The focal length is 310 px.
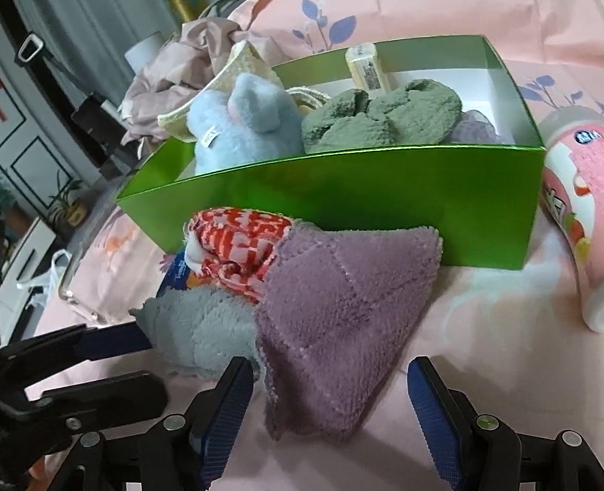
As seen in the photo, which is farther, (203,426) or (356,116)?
(356,116)

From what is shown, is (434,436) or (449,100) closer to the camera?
(434,436)

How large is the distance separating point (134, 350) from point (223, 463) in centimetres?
11.9

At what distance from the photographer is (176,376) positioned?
0.519 feet

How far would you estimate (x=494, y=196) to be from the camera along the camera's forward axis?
0.100m

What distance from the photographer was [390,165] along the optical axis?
109 millimetres

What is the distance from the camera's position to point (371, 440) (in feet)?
0.332

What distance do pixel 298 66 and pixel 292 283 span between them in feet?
0.821

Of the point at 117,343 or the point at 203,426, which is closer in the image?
the point at 203,426

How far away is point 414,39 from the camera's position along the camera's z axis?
0.213 m

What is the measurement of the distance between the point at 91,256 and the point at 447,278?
0.377 metres

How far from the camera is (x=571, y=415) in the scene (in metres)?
0.071

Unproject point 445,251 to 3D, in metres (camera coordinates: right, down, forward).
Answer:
(0.067, 0.002, 0.134)

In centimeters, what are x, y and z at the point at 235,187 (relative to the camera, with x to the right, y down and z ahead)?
(-3.3, -2.9, 15.0)

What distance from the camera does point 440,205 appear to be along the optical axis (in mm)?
114

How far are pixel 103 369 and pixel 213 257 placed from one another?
15.3 centimetres

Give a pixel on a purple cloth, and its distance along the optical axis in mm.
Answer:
(343, 310), 113 mm

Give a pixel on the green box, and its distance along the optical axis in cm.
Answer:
[348,200], 13.2 cm

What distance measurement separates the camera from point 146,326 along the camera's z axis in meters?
0.143
